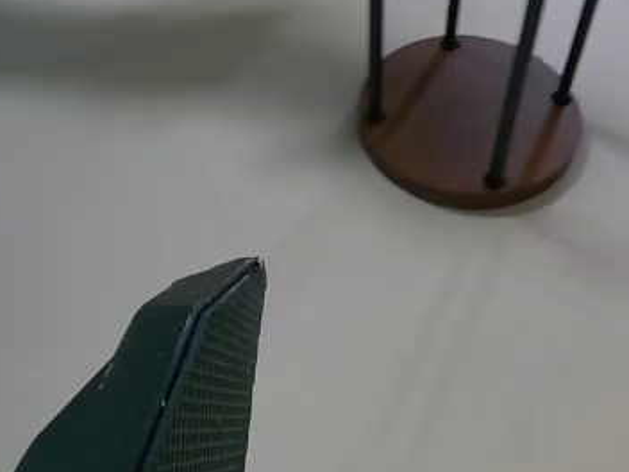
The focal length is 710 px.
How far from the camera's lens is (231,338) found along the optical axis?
8.8cm

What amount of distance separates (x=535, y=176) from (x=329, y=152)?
0.09 m

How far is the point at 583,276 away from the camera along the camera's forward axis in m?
0.27

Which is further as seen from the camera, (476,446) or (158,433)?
(476,446)

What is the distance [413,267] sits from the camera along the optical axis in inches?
10.84

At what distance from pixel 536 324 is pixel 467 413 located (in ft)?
0.15

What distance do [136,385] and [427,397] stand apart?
0.19 m

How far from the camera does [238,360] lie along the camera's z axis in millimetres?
91

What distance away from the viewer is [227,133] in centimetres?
31.8

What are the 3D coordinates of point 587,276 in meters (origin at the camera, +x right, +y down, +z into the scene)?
(0.108, 0.016, 0.270)

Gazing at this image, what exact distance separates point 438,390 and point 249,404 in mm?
161

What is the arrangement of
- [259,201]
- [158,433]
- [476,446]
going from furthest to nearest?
[259,201], [476,446], [158,433]

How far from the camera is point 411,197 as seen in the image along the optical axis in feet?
0.97

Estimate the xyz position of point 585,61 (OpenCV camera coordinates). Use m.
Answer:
(0.136, -0.088, 0.339)

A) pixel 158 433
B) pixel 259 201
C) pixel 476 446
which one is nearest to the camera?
pixel 158 433

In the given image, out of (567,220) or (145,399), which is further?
(567,220)

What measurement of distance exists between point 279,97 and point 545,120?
4.85 inches

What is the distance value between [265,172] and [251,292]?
209mm

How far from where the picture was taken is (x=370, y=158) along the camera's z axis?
1.005 ft

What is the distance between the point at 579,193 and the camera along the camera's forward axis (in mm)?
293

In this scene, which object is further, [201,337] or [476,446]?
[476,446]

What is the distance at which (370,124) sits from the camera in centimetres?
31.0

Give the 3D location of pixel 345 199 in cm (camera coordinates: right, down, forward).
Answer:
(1.4, -1.5, 29.6)
